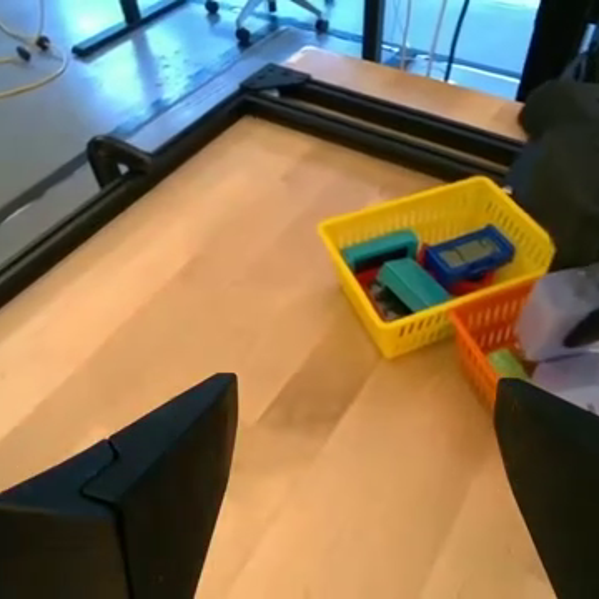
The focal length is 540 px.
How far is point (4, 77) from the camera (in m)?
2.415
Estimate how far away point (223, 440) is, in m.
0.095
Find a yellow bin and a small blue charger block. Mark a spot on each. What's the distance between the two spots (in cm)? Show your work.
Yellow bin: at (455, 208), depth ≈ 44.7 cm
Small blue charger block: at (473, 255), depth ≈ 42.0 cm
Gap across the image ≈ 4.2 cm
Depth gap = 44.7 − 42.0 = 2.7 cm
Distance = √(gap across the image² + depth gap²) = √(4.2² + 2.7²) = 5.0 cm
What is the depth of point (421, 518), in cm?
32.5
